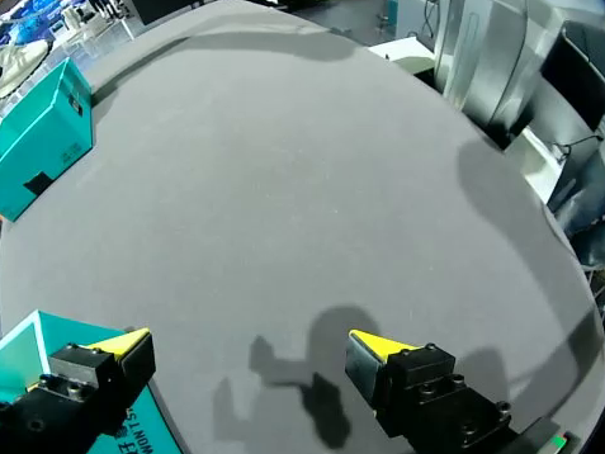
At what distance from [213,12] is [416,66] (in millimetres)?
749

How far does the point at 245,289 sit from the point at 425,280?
0.201m

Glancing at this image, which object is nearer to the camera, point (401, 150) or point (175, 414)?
point (175, 414)

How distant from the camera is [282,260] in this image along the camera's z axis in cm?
29.5

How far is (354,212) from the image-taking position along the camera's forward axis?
1.034 ft

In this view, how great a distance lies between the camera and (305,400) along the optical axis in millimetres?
229

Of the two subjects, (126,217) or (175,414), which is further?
(126,217)

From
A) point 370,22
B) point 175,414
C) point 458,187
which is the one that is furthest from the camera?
point 370,22

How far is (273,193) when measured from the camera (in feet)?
1.090

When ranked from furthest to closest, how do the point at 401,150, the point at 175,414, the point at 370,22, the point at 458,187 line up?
the point at 370,22
the point at 401,150
the point at 458,187
the point at 175,414

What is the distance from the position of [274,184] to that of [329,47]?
0.378m

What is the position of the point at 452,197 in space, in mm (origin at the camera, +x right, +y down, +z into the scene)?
(202, -41, 318)

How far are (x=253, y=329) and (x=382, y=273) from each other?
151 mm

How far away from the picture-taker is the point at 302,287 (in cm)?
28.1

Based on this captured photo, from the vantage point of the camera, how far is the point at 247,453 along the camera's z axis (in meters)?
0.202

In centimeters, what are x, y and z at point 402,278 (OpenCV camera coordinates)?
(11.2, 5.5, 27.9)

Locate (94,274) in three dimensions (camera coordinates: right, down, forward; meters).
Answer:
(-0.293, 0.067, 0.294)

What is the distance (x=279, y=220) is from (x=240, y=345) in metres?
0.149

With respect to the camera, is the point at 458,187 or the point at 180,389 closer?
the point at 180,389

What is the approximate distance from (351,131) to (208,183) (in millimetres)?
217

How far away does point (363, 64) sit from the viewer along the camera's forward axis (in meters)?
0.452

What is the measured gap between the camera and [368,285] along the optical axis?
27.8cm

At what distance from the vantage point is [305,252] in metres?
0.297
